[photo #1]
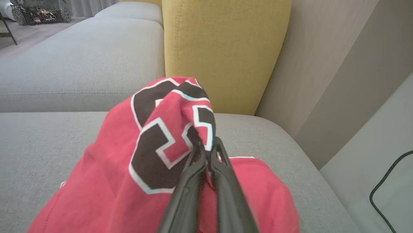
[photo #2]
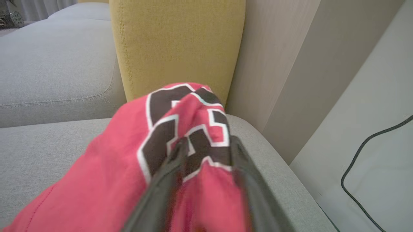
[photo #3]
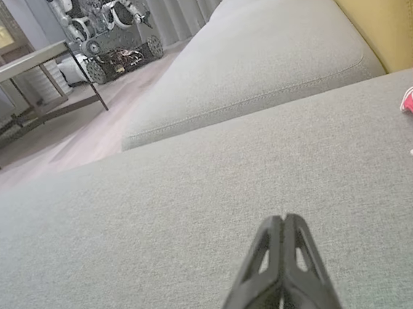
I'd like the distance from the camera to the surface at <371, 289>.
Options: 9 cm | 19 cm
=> 19 cm
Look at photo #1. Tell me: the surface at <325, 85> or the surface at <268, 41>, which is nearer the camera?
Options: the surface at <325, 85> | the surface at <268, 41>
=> the surface at <325, 85>
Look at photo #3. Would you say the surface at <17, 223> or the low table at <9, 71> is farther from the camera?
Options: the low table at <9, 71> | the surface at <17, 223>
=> the low table at <9, 71>
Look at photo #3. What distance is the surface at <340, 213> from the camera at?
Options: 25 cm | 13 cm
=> 25 cm
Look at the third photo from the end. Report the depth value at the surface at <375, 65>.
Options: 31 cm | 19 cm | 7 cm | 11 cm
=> 31 cm
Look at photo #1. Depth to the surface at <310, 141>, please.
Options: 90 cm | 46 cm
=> 46 cm
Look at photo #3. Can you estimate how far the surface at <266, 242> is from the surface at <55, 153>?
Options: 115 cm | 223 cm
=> 223 cm
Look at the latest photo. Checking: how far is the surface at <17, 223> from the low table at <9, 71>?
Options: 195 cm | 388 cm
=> 195 cm
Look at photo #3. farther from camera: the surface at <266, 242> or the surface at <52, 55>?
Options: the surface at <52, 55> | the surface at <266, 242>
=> the surface at <52, 55>
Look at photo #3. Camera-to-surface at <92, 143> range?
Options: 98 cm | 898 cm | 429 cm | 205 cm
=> 205 cm
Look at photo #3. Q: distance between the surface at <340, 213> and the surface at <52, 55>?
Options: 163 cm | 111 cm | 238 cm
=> 238 cm
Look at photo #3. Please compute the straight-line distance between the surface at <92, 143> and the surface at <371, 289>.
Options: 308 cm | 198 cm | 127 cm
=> 198 cm
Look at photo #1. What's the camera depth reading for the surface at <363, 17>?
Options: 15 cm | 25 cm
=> 25 cm
